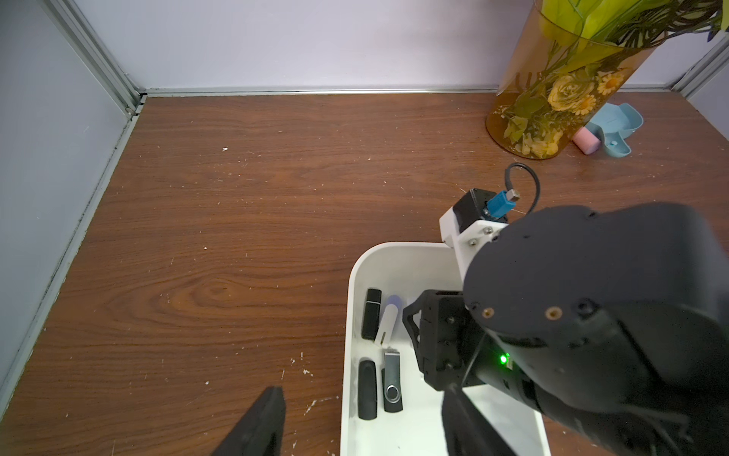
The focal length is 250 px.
(1) I'm trying to figure out if pixel x=67, y=136 or pixel x=104, y=347 is closer to the camera. Which?
Solution: Pixel x=104, y=347
(2) Compared with pixel x=107, y=366, is pixel x=565, y=173 closer to the camera? Answer yes or no.
Solution: No
(3) Estimate how far from the lens pixel x=183, y=439 is.
Solution: 248 mm
(4) what's the real distance pixel x=633, y=292 to pixel x=183, y=439
Solution: 349 mm
(5) How far off is pixel x=423, y=433 from whoever took this picture?
Solution: 259 mm
(6) Compute the depth of pixel x=633, y=292 in camera coordinates.
Solution: 70 mm
